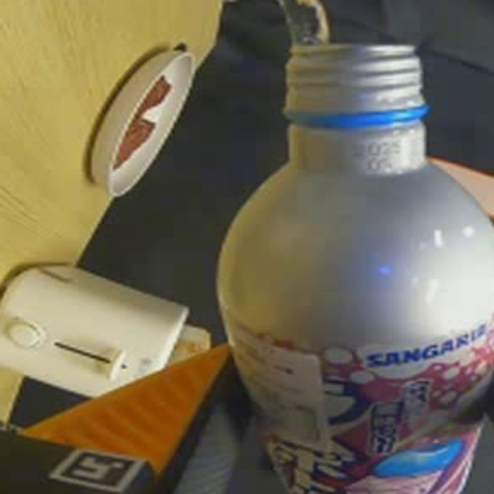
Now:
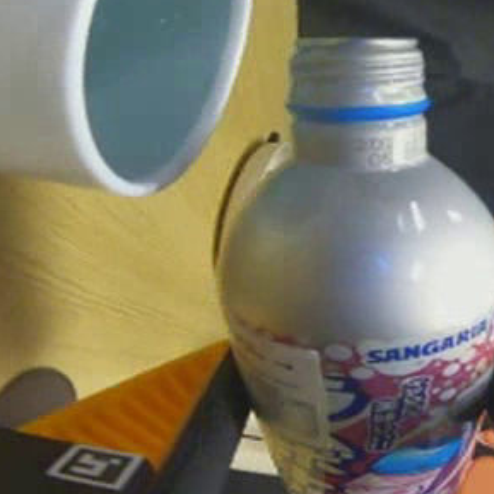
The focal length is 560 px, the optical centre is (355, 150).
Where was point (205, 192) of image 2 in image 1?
[93, 85]
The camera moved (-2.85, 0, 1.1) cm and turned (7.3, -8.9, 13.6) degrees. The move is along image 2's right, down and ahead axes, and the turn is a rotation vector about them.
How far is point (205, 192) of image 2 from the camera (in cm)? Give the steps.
In image 1: (93, 85)
Lens distortion: too large to triangulate
Depth: about 45.2 cm
